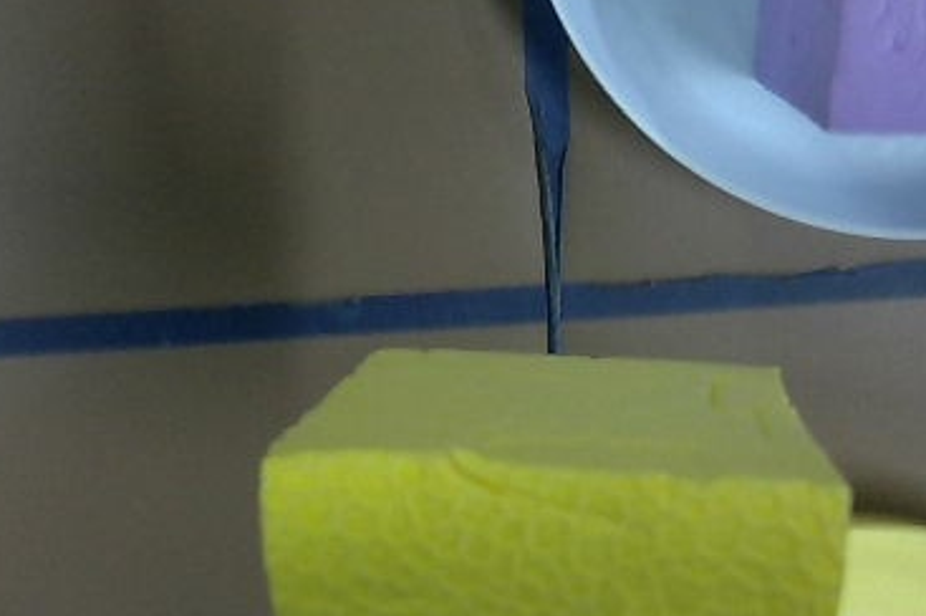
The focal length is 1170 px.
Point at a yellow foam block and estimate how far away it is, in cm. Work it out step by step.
Location: (558, 571)
Edge pixels: (271, 584), (838, 584)
Apparent span = 838 − 271 = 567 px
Real span ≈ 6.1 cm
Depth = focal length × real span / apparent span = 1170 × 6.1 / 567 = 12.6 cm
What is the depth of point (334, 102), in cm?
27.4
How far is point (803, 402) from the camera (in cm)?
29.3
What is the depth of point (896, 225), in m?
0.270
